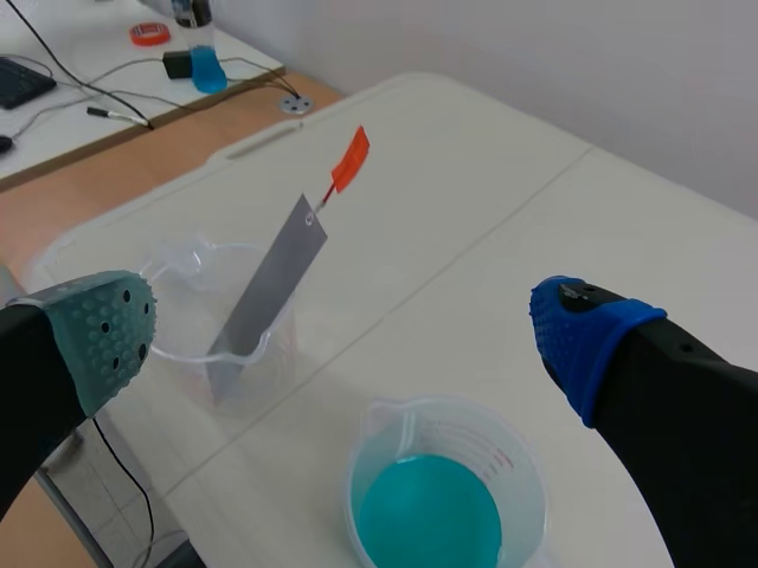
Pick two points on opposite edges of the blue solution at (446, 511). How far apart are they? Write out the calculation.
Actual size ≈ 8.1 cm
Edge pixels: (359, 511), (498, 511)
Size in pixels = 498 − 359 = 139 px
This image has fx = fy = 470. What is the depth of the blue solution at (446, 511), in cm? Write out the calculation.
Depth = focal length × actual size / size in pixels = 470 × 8.1 / 139 = 27.4 cm
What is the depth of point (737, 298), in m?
0.41
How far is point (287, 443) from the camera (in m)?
0.31
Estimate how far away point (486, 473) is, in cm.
26.6
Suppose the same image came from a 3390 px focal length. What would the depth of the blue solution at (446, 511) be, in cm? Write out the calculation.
Depth = focal length × actual size / size in pixels = 3390 × 8.1 / 139 = 197.5 cm
